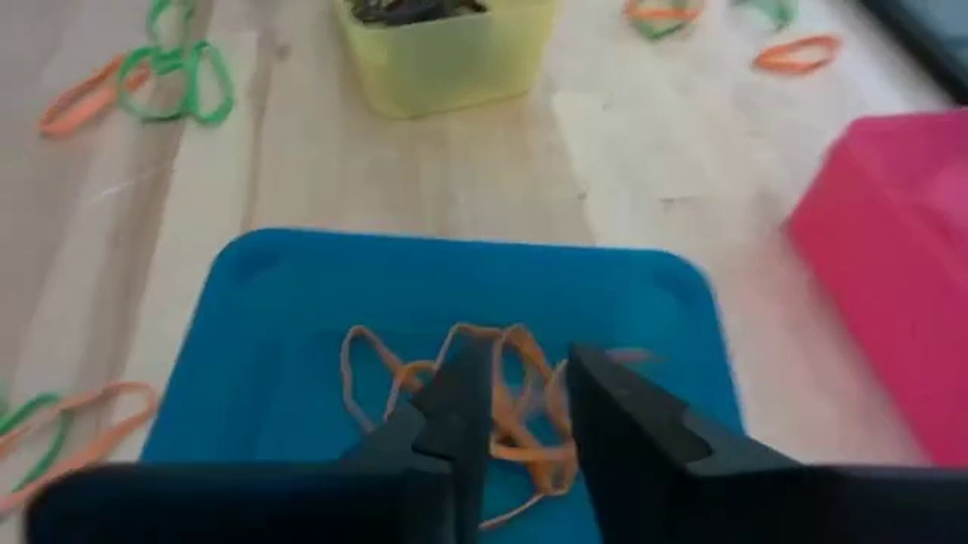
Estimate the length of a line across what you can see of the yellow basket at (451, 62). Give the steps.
Actual size ≈ 11.5 cm
Opposite edges: (354, 58), (540, 58)
Size in the image = 540 − 354 = 186 px
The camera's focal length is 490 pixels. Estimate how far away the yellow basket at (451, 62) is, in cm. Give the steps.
Depth = focal length × actual size ÷ size in the image = 490 × 11.5 ÷ 186 = 30.3 cm
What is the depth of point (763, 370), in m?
0.24
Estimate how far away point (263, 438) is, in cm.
20.6
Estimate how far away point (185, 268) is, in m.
0.25
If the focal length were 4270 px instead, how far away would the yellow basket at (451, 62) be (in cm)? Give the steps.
Depth = focal length × actual size ÷ size in the image = 4270 × 11.5 ÷ 186 = 264.0 cm
